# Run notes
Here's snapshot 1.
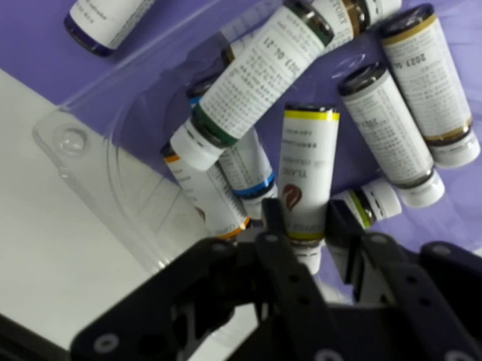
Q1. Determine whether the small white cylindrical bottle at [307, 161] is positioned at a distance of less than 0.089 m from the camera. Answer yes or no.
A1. No

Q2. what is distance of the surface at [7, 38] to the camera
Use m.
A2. Roughly 0.184 m

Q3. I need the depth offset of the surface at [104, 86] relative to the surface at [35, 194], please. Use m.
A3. Roughly -0.031 m

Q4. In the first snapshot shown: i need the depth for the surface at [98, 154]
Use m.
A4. Roughly 0.209 m

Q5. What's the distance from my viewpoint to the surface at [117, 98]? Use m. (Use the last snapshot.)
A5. Roughly 0.195 m

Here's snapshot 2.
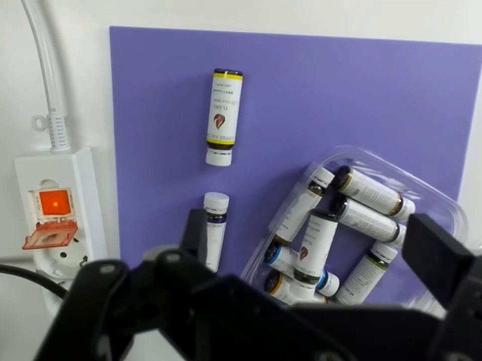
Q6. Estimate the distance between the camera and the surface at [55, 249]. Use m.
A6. Roughly 0.312 m

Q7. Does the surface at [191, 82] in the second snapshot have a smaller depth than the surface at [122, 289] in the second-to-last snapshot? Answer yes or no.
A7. No

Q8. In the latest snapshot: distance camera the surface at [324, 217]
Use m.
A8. Roughly 0.325 m

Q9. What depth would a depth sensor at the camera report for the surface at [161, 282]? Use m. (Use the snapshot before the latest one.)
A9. Roughly 0.102 m

